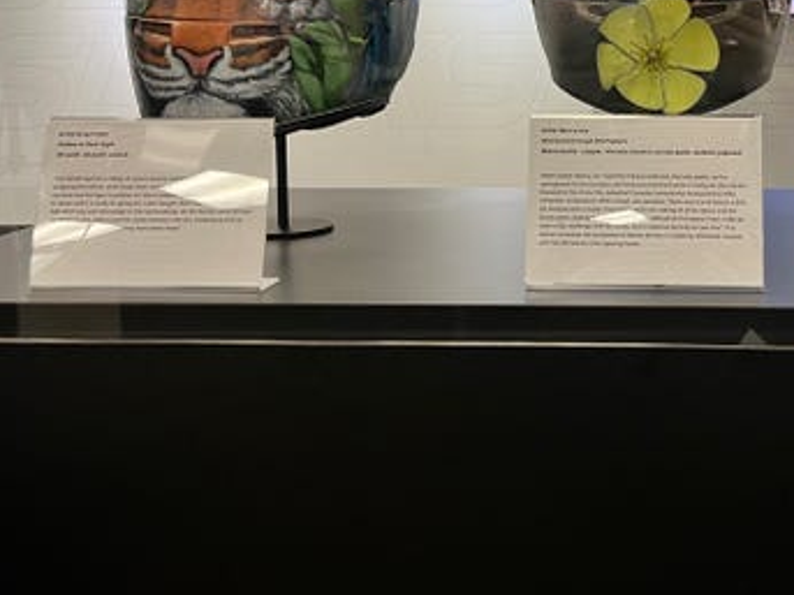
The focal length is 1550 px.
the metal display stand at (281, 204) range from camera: 1.58 m.
